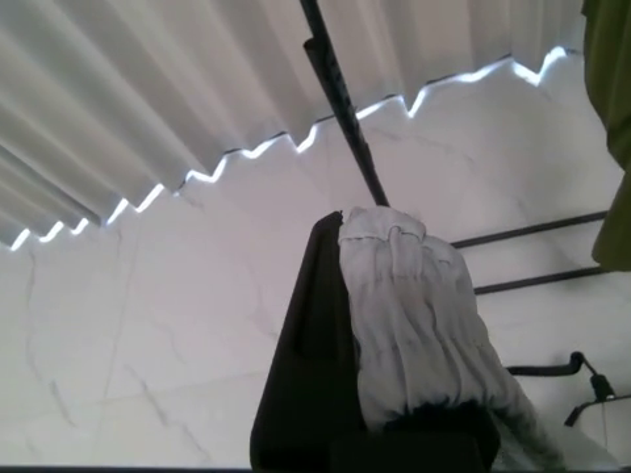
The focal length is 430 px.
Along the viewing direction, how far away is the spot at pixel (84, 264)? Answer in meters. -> 1.63 m
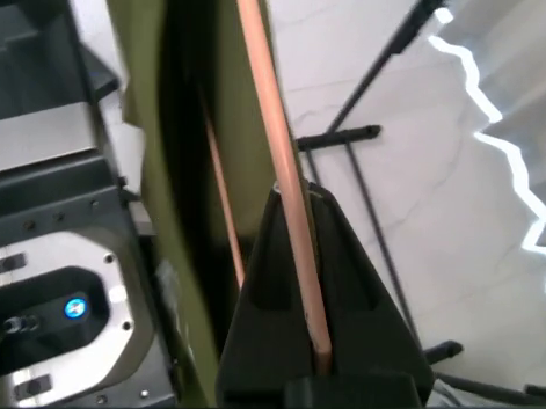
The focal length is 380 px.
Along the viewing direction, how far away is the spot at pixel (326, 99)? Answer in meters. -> 1.26 m
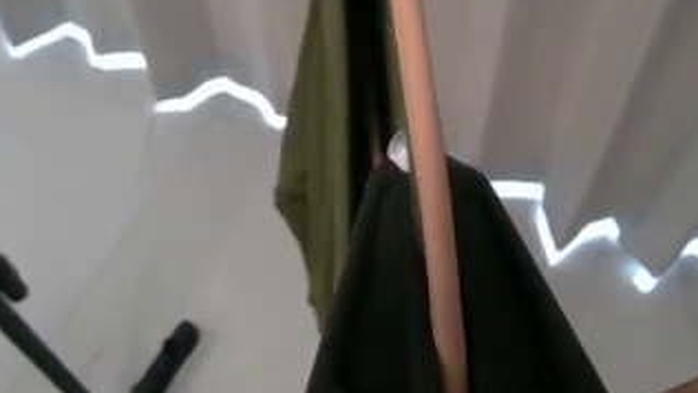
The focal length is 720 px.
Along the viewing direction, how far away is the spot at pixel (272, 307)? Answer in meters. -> 1.21 m
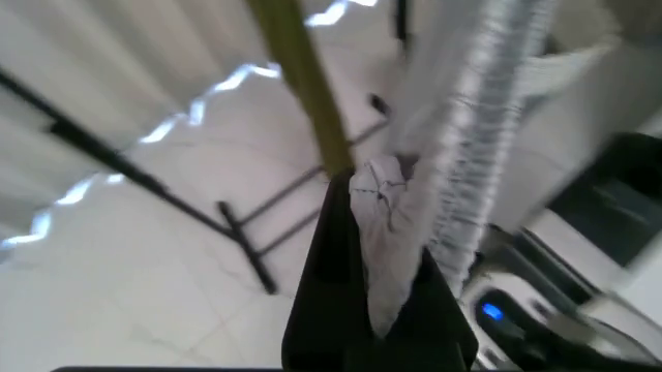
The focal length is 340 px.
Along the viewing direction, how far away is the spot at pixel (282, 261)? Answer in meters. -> 1.13 m
